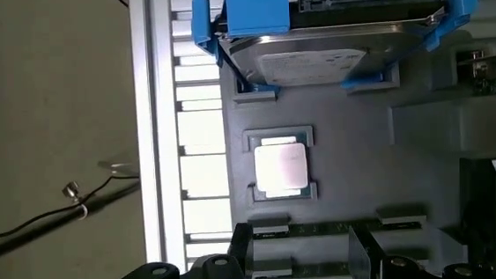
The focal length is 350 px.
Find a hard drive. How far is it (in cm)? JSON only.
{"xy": [329, 52], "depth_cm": 17.7}
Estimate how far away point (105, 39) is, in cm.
115.1
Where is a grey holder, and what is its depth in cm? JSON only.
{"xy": [345, 157], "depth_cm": 29.4}
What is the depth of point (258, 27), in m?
0.142
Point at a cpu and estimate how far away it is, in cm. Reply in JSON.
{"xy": [281, 165], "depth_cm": 28.2}
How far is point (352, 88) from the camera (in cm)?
27.7
